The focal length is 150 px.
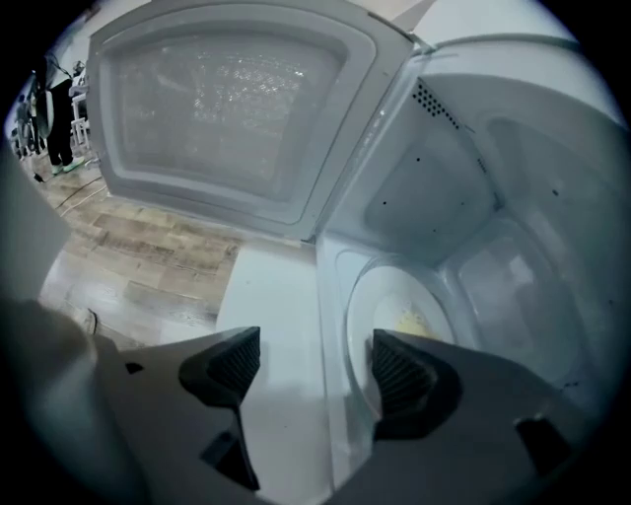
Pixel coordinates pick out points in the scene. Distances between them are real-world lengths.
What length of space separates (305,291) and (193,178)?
18.5 cm

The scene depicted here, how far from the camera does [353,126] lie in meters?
0.097

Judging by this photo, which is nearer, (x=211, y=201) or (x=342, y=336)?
(x=342, y=336)

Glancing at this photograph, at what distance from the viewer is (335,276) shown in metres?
0.150

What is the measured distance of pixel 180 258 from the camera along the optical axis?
494mm

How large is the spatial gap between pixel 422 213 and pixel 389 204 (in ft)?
0.182

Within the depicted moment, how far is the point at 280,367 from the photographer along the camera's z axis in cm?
11.6

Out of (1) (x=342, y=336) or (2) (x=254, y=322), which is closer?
(1) (x=342, y=336)

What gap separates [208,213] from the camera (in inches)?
6.14

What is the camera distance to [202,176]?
0.419ft

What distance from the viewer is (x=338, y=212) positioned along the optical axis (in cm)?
15.8

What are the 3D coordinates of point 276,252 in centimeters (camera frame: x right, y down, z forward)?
(-5.3, -0.1, 19.1)

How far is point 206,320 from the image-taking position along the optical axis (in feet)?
1.373

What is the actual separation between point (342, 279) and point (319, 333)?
0.206 ft

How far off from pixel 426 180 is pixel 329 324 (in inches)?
6.99

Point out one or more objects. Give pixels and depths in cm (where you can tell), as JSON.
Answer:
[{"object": "plate", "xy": [389, 316]}, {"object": "microwave", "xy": [450, 167]}, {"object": "door", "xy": [228, 108]}, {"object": "white ledge", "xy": [267, 316], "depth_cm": 14.3}]

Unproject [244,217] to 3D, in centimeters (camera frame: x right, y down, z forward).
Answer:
(-8.8, -4.4, 16.5)
